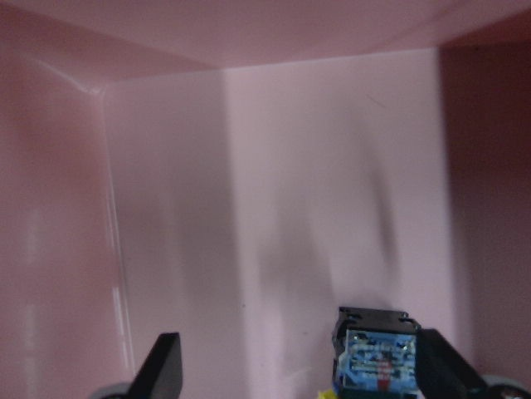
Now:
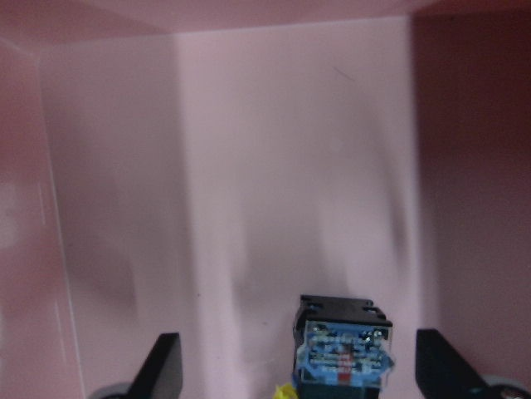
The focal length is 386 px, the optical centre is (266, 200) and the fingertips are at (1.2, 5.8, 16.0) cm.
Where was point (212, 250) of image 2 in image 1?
[256, 263]
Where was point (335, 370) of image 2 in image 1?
[375, 376]
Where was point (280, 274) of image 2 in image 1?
[319, 287]
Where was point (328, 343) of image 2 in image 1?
[368, 351]
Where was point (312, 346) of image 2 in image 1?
[352, 354]
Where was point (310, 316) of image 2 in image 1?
[350, 325]
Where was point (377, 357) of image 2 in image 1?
[414, 364]
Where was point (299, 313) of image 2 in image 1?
[339, 324]
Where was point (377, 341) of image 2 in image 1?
[414, 349]
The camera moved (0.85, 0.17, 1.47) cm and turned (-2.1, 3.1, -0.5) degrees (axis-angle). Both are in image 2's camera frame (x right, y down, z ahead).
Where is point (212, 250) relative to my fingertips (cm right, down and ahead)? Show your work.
Match in image 1: (256, 263)
Lens distortion: small
Corrected for the turn = (256, 263) rotated by (2.1, -3.1, 0.5) degrees = (235, 249)
Parallax in x = 235 - 212 = 23 px
Pixels from centre = 235 - 266 = -31 px
Depth = (focal length × move right - pixels from centre × move ahead) / parallax = (386 × 0.85 - (-31) × 1.47) / 23 = (328.1 - (-45.57)) / 23 = 373.67 / 23 = 16.2 cm
Right of the camera = (x - centre x) × depth / focal length = (212 - 266) × 16.2 / 386 = -2.3 cm
Down from the camera = (y - centre y) × depth / focal length = (250 - 200) × 16.2 / 386 = 2.1 cm
From the fingertips = (right, down, depth) - fingertips = (-2.3, 2.1, 16.2) - (1.2, 5.8, 16.0) = (-3.5, -3.7, 0.2) cm
Between the fingers? no
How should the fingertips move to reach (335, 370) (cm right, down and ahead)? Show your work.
Match in image 1: (375, 376)
Lens distortion: small
Corrected for the turn = (375, 376) rotated by (2.1, -3.1, 0.5) degrees = (350, 358)
Parallax in x = 350 - 335 = 15 px
Pixels from centre = 350 - 266 = 84 px
Depth = (focal length × move right - pixels from centre × move ahead) / parallax = (386 × 0.85 - 84 × 1.47) / 15 = (328.1 - 123.48) / 15 = 204.62 / 15 = 13.6 cm
Right of the camera = (x - centre x) × depth / focal length = (335 - 266) × 13.6 / 386 = 2.4 cm
Down from the camera = (y - centre y) × depth / focal length = (370 - 200) × 13.6 / 386 = 6.0 cm
From the fingertips = (right, down, depth) - fingertips = (2.4, 6.0, 13.6) - (1.2, 5.8, 16.0) = (1.2, 0.2, -2.4) cm
Between the fingers? yes
